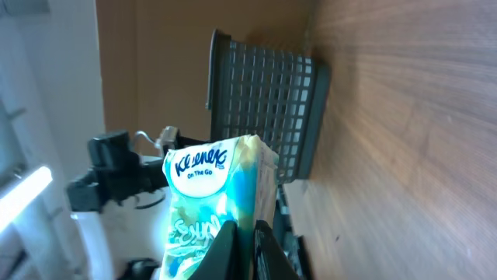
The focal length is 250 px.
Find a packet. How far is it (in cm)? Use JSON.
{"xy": [220, 173], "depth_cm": 9.8}
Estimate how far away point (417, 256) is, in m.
0.27
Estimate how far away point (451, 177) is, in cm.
23.7
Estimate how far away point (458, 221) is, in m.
0.23
